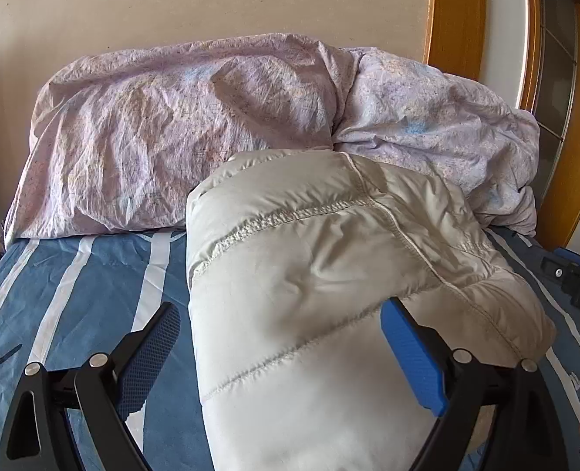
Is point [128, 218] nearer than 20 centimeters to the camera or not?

no

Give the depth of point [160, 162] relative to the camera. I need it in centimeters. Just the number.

31.4

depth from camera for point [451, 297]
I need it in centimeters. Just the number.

16.8

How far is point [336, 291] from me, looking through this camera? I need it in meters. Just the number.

0.152

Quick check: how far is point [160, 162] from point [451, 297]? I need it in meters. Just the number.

0.354

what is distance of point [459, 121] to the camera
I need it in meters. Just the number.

0.389

